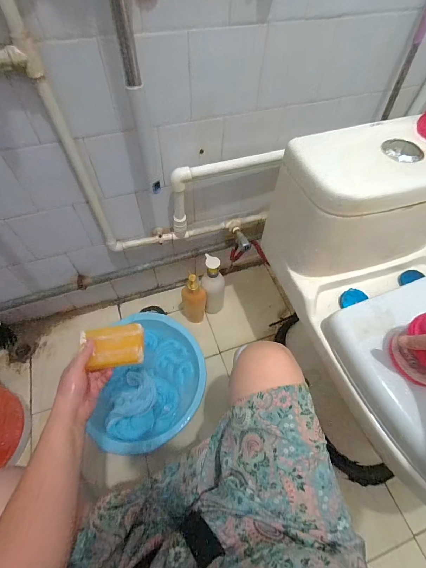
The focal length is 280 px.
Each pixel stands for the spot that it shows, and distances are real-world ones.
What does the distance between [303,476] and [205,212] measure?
673 millimetres

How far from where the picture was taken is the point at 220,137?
64.9cm

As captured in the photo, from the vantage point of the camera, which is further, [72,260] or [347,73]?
[72,260]

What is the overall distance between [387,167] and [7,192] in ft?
2.408

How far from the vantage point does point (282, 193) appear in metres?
0.557

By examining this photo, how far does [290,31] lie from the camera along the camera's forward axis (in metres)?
0.528

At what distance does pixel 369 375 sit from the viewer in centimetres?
46.7

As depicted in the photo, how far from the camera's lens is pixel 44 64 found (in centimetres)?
43.4

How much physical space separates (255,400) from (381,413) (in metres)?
0.216

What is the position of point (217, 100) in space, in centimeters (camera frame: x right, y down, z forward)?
(0.9, -38.7, 58.3)

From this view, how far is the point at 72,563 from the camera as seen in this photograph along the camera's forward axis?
33.4cm

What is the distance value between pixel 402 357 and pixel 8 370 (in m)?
1.058

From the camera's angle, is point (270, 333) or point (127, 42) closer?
point (127, 42)

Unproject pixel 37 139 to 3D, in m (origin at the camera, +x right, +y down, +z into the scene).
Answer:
(-0.333, -0.274, 0.523)

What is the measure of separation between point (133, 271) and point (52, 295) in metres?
0.264

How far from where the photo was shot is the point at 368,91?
2.231ft

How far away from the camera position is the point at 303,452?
391 millimetres

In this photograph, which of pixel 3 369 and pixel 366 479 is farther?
pixel 3 369

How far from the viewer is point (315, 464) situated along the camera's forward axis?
0.391 m

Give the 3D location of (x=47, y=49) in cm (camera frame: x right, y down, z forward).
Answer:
(-25.4, -36.0, 42.4)

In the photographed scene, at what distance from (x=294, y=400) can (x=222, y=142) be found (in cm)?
57.5

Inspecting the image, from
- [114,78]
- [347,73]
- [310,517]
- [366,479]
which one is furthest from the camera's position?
[366,479]

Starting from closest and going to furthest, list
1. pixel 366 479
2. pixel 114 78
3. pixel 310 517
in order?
pixel 310 517 < pixel 114 78 < pixel 366 479
